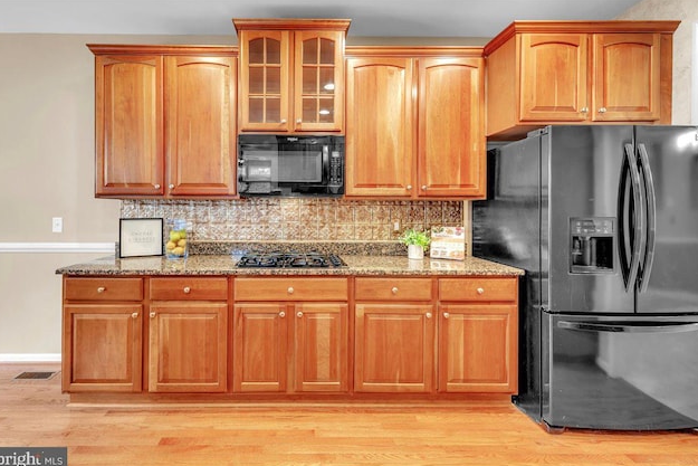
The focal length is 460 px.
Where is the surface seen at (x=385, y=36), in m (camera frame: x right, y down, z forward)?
(0.28, -1.48, 3.44)

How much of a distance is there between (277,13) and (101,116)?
1337 mm

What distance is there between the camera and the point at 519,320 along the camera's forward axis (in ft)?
8.87

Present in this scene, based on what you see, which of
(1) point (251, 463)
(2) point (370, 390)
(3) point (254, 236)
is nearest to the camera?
(1) point (251, 463)

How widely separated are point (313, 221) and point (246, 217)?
489 mm

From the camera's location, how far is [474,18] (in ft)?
10.4

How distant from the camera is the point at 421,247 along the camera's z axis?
10.1 ft

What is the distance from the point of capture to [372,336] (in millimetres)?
2657

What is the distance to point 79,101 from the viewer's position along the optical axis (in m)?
3.40

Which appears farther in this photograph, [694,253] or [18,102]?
[18,102]

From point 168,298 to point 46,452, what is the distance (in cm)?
90

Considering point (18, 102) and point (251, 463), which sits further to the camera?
point (18, 102)

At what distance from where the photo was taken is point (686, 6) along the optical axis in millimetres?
2661

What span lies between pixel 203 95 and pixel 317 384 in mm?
1945

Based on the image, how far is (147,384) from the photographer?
263 centimetres

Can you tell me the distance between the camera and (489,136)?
9.94 ft

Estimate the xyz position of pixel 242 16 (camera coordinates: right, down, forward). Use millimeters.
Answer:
(-723, -1476, 3120)

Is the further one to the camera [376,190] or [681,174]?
[376,190]

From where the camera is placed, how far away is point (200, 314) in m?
2.63

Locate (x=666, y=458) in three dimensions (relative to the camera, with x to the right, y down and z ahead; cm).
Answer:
(151, 107, 218)

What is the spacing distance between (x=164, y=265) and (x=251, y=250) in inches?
26.7

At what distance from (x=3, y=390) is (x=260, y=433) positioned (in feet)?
5.89

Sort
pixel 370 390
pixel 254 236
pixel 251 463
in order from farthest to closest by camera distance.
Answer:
pixel 254 236
pixel 370 390
pixel 251 463
